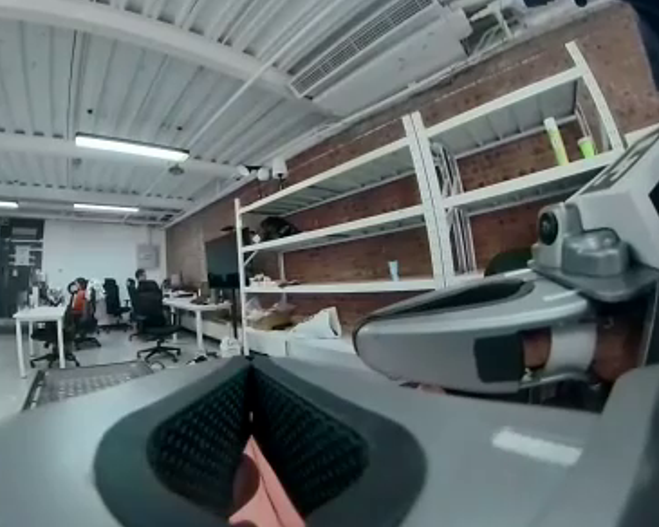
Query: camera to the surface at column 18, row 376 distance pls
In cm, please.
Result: 182.4 centimeters
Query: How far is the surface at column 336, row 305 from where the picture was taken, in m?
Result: 2.926 meters
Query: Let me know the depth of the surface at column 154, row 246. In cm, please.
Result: 514.0 centimeters
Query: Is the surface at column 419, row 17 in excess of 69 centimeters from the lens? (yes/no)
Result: yes
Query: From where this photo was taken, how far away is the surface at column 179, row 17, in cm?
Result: 121.9 centimeters
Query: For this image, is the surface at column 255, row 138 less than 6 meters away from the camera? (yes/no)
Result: yes
